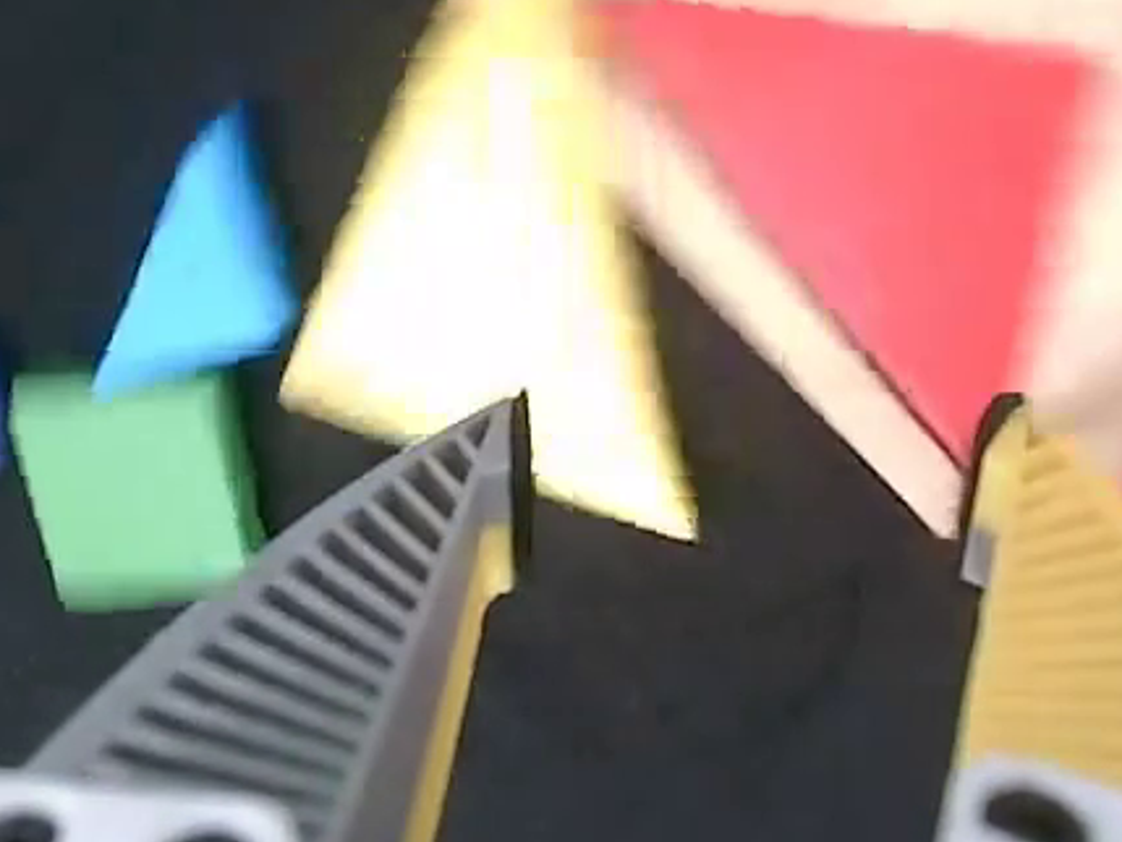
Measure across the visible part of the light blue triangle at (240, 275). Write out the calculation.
True span ≈ 2.4 cm
Edge pixels: (149, 240), (297, 298)
Apparent span = √((297 - 149)² + (298 - 240)²) = 159 px
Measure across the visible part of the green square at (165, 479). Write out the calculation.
True span ≈ 3.6 cm
Edge pixels: (29, 499), (251, 467)
Apparent span = √((251 - 29)² + (499 - 467)²) = 224 px
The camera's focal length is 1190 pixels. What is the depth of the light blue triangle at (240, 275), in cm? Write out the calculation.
Depth = focal length × true span / apparent span = 1190 × 2.4 / 159 = 18.0 cm
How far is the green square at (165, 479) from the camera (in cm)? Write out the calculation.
Depth = focal length × true span / apparent span = 1190 × 3.6 / 224 = 19.1 cm
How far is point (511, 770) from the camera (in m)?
0.21
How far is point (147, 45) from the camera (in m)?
0.18
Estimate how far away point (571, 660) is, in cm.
20.2
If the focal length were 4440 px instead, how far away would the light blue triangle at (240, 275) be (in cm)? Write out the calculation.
Depth = focal length × true span / apparent span = 4440 × 2.4 / 159 = 67.0 cm
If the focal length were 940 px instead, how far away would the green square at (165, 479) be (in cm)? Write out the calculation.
Depth = focal length × true span / apparent span = 940 × 3.6 / 224 = 15.1 cm
